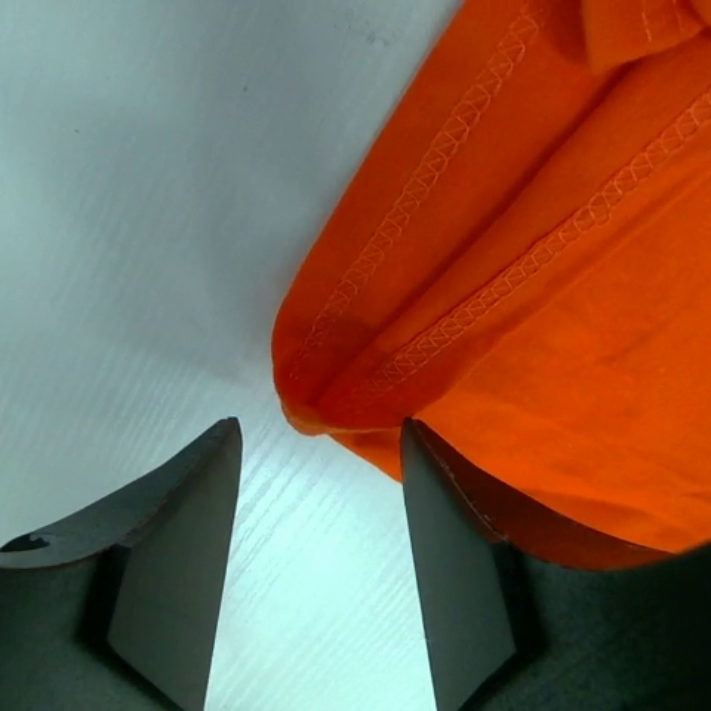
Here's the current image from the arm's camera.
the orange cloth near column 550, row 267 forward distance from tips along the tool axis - 27 millimetres
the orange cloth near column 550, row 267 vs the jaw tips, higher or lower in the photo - Higher
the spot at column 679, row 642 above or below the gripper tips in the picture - Below
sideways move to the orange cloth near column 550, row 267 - Right: 57 millimetres
